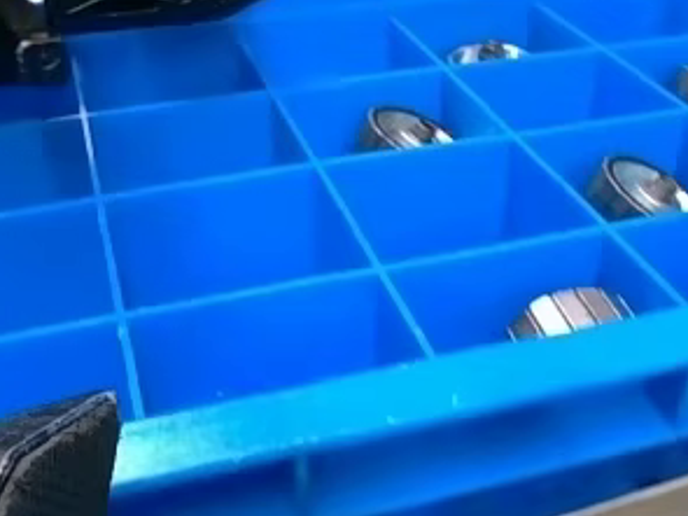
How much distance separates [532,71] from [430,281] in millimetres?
113

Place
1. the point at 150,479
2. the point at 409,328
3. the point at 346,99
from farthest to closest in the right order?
1. the point at 346,99
2. the point at 409,328
3. the point at 150,479

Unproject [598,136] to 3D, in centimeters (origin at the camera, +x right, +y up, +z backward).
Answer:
(6.5, 3.0, -23.9)

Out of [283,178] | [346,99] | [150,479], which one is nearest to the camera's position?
[150,479]

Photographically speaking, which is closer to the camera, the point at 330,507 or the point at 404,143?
the point at 330,507

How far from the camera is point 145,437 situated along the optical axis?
0.124 meters

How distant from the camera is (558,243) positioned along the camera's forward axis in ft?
0.641

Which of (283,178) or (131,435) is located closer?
(131,435)

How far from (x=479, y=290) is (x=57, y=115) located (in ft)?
0.456

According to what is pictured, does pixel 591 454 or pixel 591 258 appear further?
pixel 591 258

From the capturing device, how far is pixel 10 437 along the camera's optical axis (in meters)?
0.081

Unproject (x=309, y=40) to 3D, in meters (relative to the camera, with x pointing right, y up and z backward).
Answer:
(-0.011, 0.068, -0.300)

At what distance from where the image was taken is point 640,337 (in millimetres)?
143

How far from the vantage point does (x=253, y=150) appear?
258mm

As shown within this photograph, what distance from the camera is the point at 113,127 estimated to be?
0.245 metres

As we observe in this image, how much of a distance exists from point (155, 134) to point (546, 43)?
14.5 centimetres

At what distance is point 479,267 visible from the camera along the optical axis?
19.2 centimetres

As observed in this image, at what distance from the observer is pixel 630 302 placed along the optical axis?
19.0 centimetres

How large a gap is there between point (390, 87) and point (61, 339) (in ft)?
0.434

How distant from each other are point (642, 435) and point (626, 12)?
0.229 meters

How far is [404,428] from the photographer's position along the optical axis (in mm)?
128

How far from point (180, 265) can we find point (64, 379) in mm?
51

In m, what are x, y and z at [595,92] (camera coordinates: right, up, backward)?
(0.077, 0.050, -0.286)
